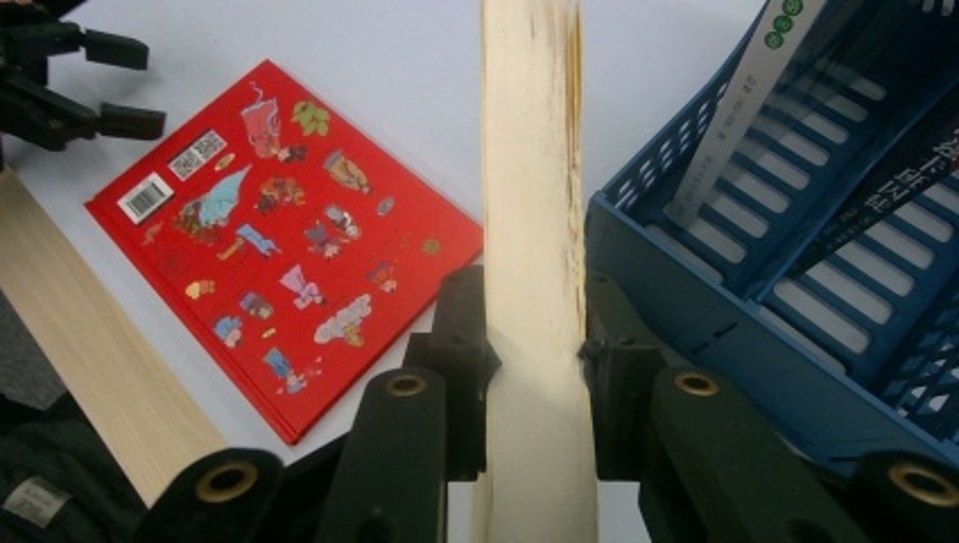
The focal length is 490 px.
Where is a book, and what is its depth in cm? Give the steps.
Pixel: (295, 243)
Edges: (186, 327), (372, 142)
Apparent size = sqrt((372 - 186)^2 + (327 - 142)^2) = 262 px
Physical size: about 17.4 cm
Depth = focal length * physical size / apparent size = 490 * 17.4 / 262 = 32.5 cm
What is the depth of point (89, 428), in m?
0.419
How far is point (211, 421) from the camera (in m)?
0.304
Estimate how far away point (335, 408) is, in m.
0.297
